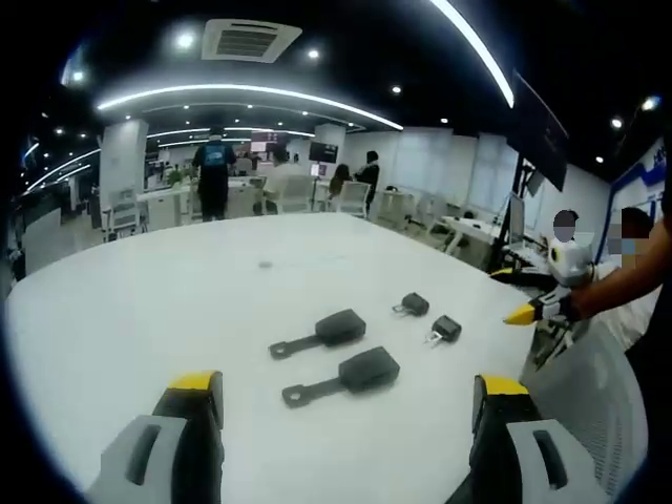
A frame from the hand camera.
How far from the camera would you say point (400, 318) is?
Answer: 42.1 centimetres
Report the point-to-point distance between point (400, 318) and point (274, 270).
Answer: 32.8 centimetres
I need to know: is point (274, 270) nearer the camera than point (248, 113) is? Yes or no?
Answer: yes
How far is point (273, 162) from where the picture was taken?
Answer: 314.1 centimetres
